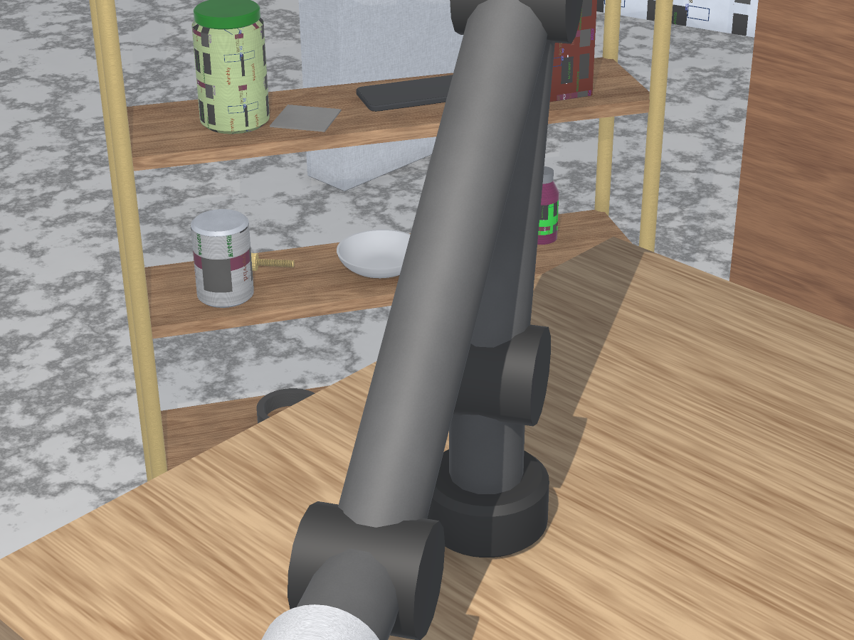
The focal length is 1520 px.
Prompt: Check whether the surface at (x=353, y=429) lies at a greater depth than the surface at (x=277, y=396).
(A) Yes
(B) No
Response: B

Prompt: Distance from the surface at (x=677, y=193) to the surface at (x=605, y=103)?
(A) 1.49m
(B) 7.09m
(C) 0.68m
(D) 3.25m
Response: A

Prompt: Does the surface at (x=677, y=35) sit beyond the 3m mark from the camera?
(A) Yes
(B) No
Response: A

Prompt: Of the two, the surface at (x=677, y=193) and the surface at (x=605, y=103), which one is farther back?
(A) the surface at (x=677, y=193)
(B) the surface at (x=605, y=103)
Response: A

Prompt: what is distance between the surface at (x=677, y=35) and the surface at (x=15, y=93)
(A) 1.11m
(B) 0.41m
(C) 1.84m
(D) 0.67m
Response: C

